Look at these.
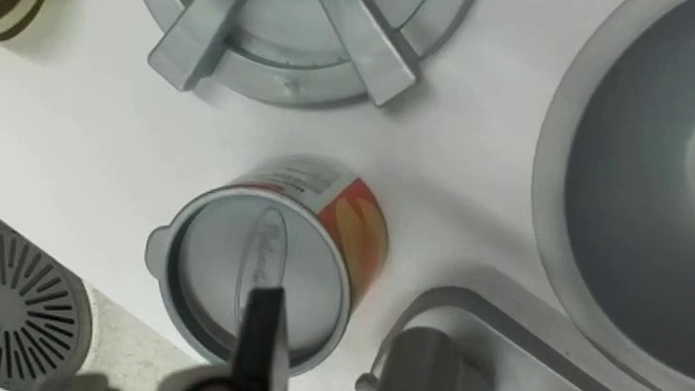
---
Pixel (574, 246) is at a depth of 10.5 in.
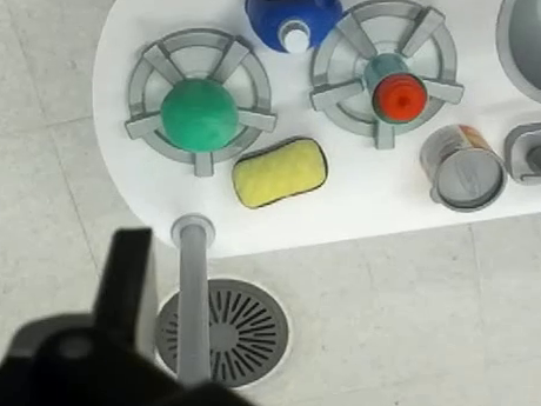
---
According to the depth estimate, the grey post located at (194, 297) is 31.7 in from the camera.
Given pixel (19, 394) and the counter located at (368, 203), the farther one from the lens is the counter located at (368, 203).
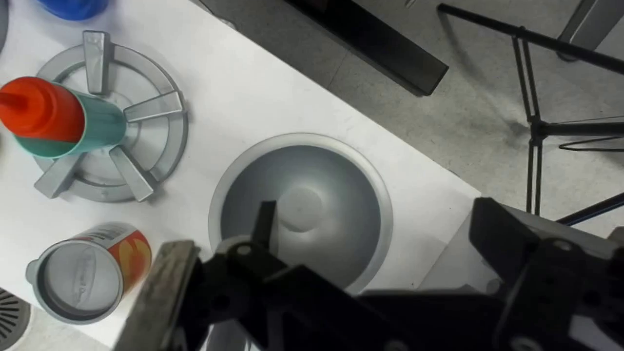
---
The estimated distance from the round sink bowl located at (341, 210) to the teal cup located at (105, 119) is 8.3 in.
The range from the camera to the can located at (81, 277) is 10.8 in.
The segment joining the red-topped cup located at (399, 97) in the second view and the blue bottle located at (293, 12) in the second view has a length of 4.6 in.
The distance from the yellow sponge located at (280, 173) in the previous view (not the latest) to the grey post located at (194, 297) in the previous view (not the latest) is 5.6 in.
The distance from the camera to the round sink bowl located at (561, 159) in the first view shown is 10.3 in.
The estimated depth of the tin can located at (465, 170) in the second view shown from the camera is 32.3 in.
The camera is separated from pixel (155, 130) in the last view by 12.2 in.
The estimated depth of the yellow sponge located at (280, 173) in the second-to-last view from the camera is 32.5 in.
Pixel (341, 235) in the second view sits 35.0 in from the camera.
